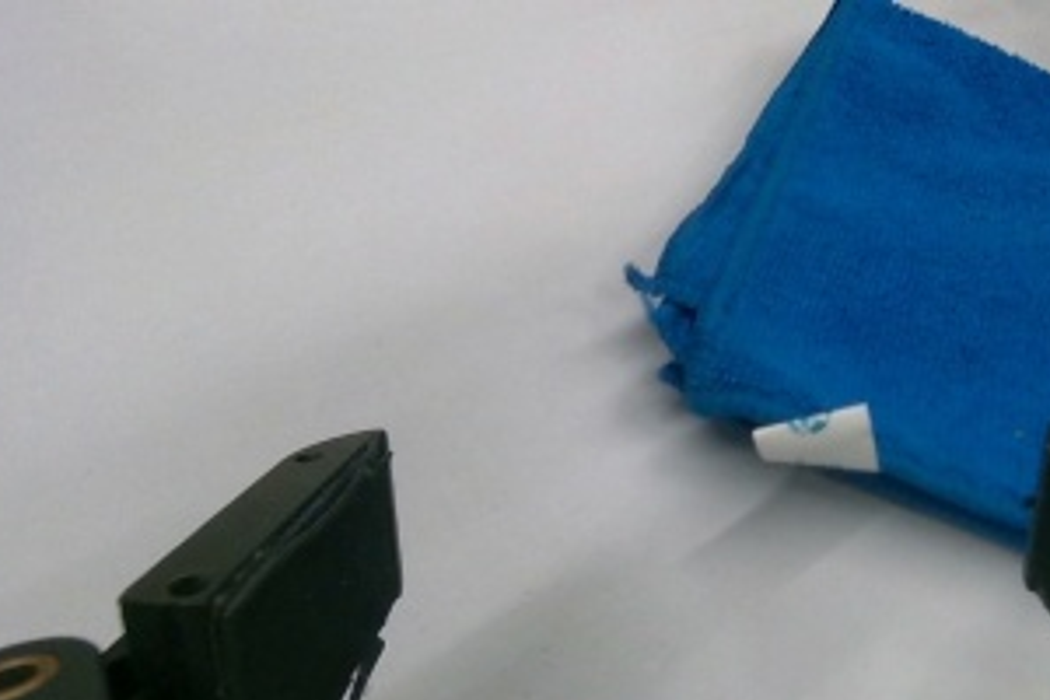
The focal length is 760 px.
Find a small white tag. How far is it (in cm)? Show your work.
Location: (820, 435)
Edges: (754, 437), (873, 437)
Size in the image = 873 - 754 = 119 px
Real size ~ 2.3 cm
Distance = focal length * real size / size in the image = 760 * 2.3 / 119 = 14.7 cm
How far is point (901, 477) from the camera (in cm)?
15.4
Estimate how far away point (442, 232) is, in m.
0.191
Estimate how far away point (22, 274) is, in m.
0.171
